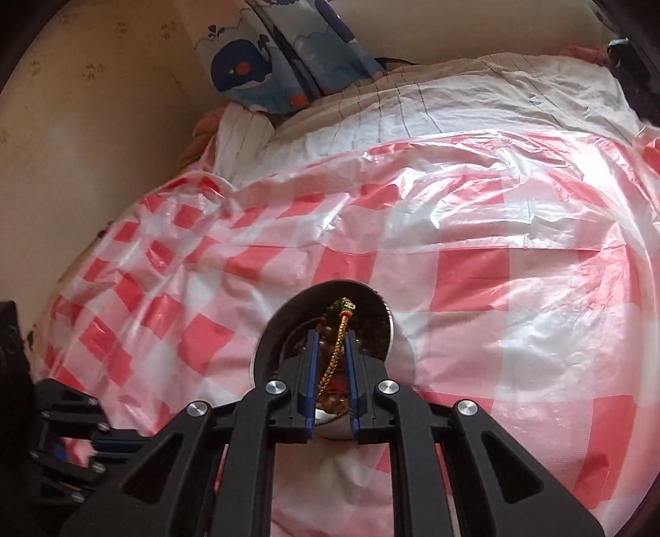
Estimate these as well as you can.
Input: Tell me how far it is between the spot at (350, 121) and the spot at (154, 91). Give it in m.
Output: It's about 0.997 m.
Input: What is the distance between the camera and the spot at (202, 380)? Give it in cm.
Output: Close to 19.5 cm.
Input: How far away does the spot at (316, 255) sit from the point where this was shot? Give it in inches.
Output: Approximately 9.5 in.
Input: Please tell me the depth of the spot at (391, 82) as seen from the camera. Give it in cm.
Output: Maybe 56.4 cm.
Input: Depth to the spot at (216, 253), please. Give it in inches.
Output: About 11.4 in from the camera.
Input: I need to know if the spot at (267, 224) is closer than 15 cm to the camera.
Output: nope
